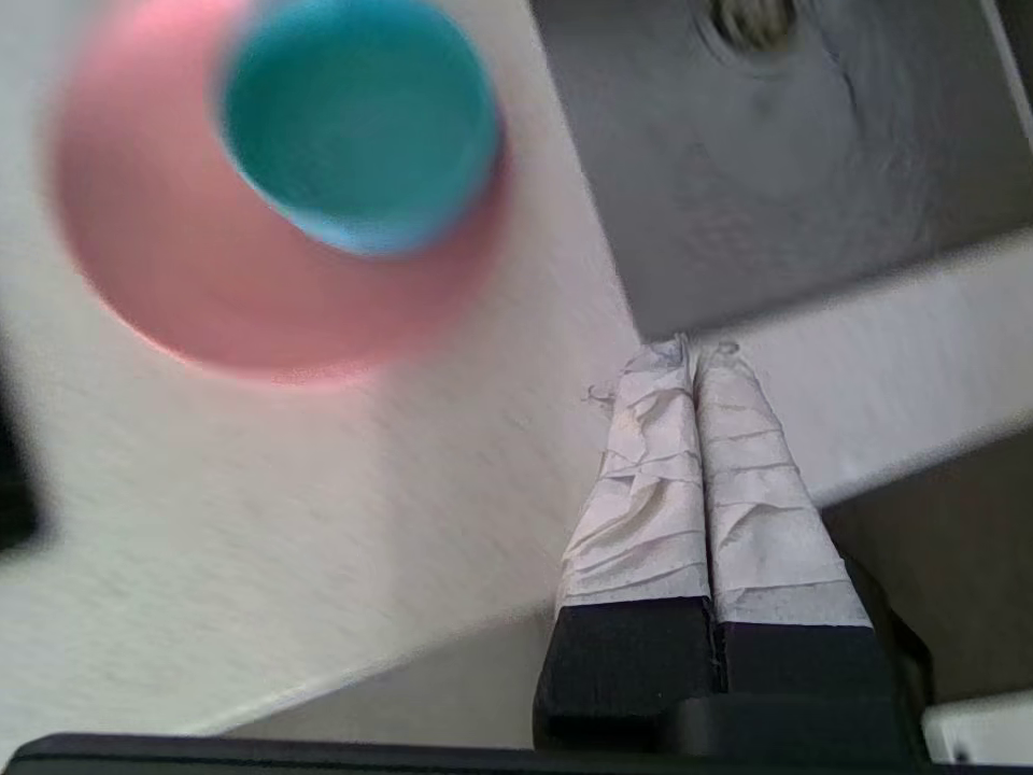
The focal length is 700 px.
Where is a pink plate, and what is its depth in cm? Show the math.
Position in the image: (250, 299)
Endpoints: (64, 90), (447, 320)
Apparent size = √((447 − 64)² + (320 − 90)²) = 447 px
Real size ≈ 19.9 cm
Depth = focal length × real size / apparent size = 700 × 19.9 / 447 = 31.2 cm
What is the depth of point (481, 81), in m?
0.319
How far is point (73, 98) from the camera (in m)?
0.318
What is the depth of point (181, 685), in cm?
32.4
